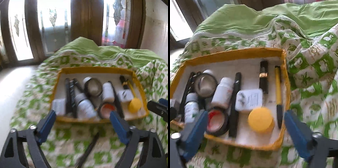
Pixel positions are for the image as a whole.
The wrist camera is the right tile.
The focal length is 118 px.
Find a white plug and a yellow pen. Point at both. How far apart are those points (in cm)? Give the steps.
White plug: pixel (249, 99), depth ≈ 21.1 cm
Yellow pen: pixel (278, 88), depth ≈ 22.3 cm
Offset in the image plane ≈ 5.9 cm
Depth offset = 22.3 - 21.1 = 1.2 cm
Straight-line distance = √(offset in the image plane² + depth offset²) = √(5.9² + 1.2²) = 6.0 cm
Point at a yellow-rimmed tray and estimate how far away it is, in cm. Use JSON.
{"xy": [227, 54], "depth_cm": 28.1}
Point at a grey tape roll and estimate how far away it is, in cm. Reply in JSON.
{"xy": [205, 85], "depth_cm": 26.3}
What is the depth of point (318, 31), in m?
0.280
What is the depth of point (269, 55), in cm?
24.8
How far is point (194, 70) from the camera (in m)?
0.339
